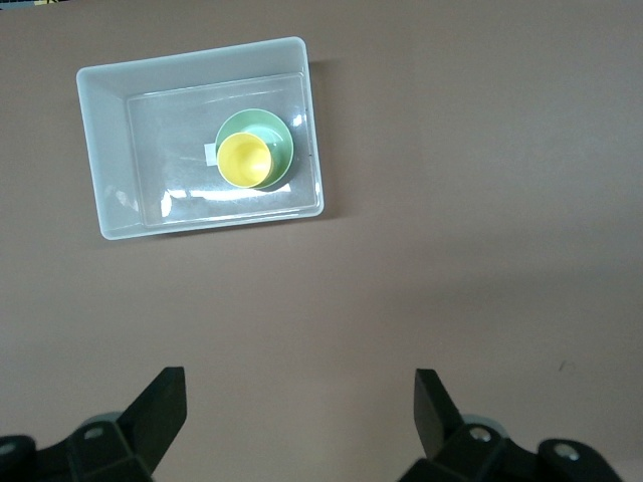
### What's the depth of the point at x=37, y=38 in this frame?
I'd estimate 62.9 cm.

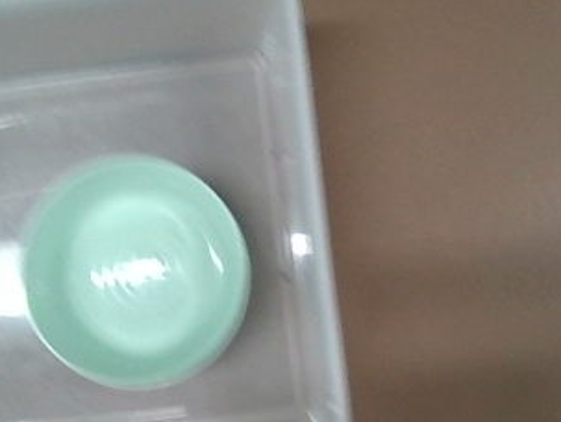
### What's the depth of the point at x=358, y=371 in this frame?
I'd estimate 41.8 cm.

